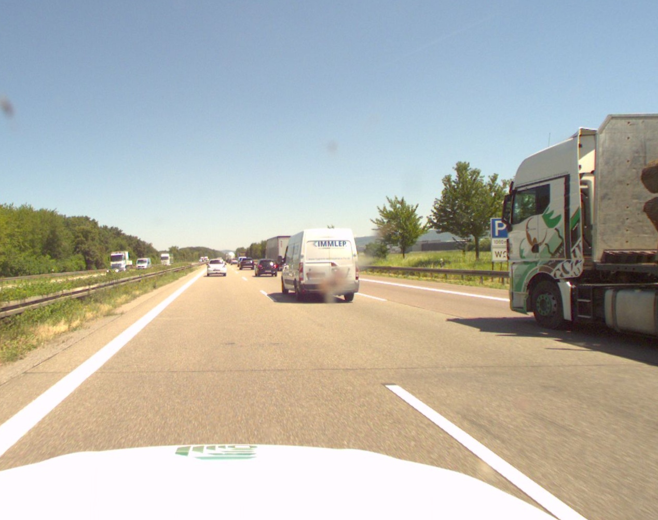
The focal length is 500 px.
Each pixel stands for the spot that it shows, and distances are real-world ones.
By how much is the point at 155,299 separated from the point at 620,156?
13.8m

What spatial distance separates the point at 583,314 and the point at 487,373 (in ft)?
15.1

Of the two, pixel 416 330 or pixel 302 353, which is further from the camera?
pixel 416 330

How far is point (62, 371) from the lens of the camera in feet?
20.3

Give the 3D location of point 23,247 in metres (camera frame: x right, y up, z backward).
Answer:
(-46.45, 1.81, -68.19)

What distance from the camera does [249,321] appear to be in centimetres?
1161

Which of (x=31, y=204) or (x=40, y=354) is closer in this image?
(x=40, y=354)

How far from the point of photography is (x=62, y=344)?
838cm

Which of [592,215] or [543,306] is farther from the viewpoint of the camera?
[543,306]

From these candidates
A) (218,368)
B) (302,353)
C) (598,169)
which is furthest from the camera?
(598,169)

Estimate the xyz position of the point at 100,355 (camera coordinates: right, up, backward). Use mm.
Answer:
(-3701, -1546, -7536)

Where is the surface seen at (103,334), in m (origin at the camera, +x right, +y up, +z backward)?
(-4.55, -1.49, -9.39)

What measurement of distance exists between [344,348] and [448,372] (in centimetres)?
196

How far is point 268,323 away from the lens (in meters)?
11.4

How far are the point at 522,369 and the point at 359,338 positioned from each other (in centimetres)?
292

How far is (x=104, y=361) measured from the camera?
6.75 meters

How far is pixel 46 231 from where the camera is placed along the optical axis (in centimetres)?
7058

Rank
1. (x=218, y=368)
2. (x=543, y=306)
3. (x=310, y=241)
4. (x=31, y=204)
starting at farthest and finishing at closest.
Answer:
(x=31, y=204) > (x=310, y=241) > (x=543, y=306) > (x=218, y=368)

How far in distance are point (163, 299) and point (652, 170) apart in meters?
13.9

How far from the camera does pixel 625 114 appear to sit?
10.1 m

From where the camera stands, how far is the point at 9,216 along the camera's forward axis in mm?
63031

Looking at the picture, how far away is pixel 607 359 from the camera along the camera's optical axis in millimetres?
8153

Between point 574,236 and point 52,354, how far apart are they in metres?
9.70
